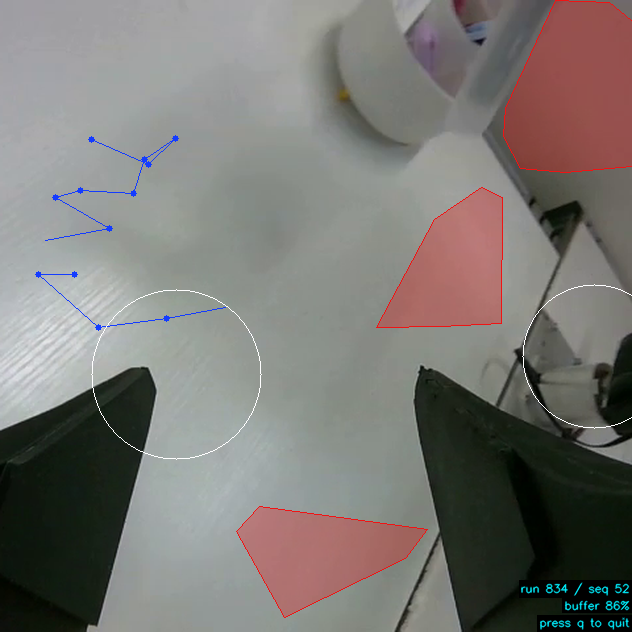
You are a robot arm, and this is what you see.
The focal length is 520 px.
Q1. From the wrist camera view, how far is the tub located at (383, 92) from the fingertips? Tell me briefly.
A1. Measured from the fingertips, the tub located at (383, 92) is 15.3 inches away.

